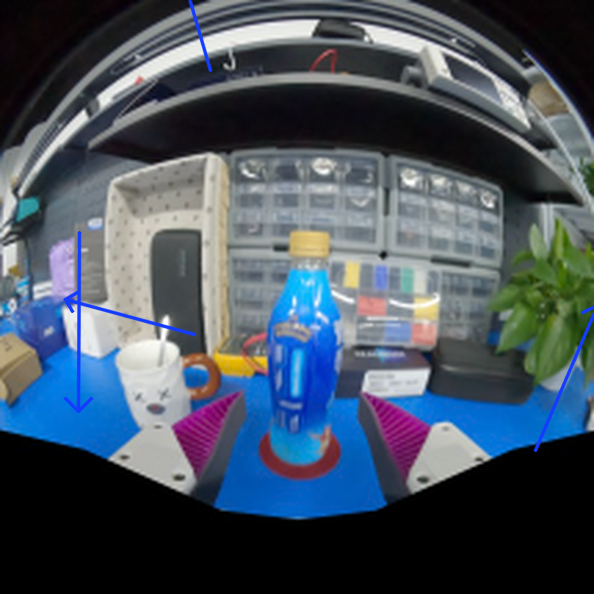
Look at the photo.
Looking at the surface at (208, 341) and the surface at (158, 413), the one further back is the surface at (208, 341).
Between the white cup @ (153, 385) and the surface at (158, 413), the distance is 0.037 meters.
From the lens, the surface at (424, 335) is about 0.356 meters away.
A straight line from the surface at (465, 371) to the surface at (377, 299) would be 0.179 meters long.
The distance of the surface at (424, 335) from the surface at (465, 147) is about 0.383 meters.
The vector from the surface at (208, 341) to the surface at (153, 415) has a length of 0.175 meters.
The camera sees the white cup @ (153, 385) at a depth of 0.199 meters.
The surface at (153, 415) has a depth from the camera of 0.203 meters.
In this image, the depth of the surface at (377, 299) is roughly 0.364 meters.
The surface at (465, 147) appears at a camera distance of 0.310 meters.
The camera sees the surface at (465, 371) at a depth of 0.264 meters.
